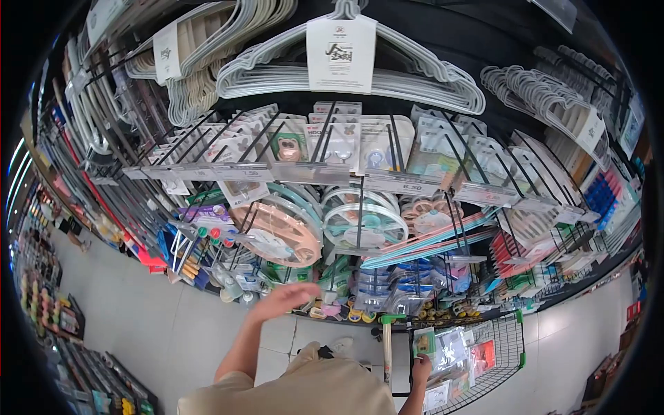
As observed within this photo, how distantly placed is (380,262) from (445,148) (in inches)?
18.01

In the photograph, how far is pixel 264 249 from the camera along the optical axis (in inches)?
29.84

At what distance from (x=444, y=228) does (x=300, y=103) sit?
0.648 meters

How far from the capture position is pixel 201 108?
367mm

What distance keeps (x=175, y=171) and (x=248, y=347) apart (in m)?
0.391

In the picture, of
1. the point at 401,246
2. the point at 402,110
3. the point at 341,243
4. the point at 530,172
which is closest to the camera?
the point at 530,172

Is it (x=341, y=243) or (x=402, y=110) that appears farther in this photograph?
(x=341, y=243)

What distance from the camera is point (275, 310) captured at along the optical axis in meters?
0.402

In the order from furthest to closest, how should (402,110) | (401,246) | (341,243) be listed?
(341,243)
(401,246)
(402,110)

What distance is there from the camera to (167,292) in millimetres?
1551

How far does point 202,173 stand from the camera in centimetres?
30.2

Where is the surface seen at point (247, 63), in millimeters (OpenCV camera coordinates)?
(-135, -236, 251)

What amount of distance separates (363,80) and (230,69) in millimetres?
211

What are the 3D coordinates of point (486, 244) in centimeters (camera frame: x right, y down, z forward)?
(89.0, 18.1, 99.4)

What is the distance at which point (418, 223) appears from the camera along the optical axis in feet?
2.380

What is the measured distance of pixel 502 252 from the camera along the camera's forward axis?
661 mm

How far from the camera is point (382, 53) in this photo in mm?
409

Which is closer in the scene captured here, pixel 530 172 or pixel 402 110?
pixel 530 172

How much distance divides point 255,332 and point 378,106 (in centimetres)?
66.5

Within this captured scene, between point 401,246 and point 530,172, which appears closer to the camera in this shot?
point 530,172

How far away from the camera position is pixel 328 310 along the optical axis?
118.9cm

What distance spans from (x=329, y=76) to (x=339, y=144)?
0.201 meters

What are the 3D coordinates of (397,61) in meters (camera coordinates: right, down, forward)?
(0.155, -0.366, 0.399)
